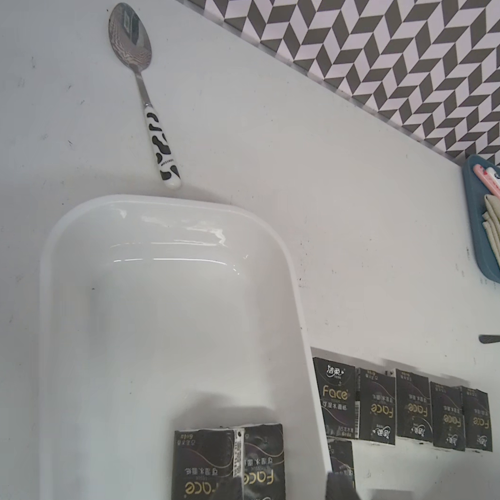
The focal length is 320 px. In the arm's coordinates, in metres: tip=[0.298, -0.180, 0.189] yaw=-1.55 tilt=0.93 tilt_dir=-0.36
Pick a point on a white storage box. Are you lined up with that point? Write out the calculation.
White storage box: pixel (294, 312)
Where the gripper would land if lowered straight down: (156, 444)
Gap right in the picture ≈ 0.085 m
Gap up in the picture ≈ 0.089 m
Picture right, in the arm's axes = (cos(yaw), sin(yaw)) = (cos(-1.55), sin(-1.55)) = (0.021, -1.000)
Picture up, in the arm's axes = (-sin(yaw), cos(yaw)) = (1.000, 0.021)
Move = gap right × picture right + gap up × picture up = 0.085 × (0.021, -1.000) + 0.089 × (1.000, 0.021) = (0.091, -0.083) m
New position = tip + move = (0.298, -0.180) + (0.091, -0.083) = (0.389, -0.263) m
Length of the move = √(0.091² + (-0.083)²) = 0.123 m
Lined up (within 0.02 m)? 0.123 ≥ 0.02, so no
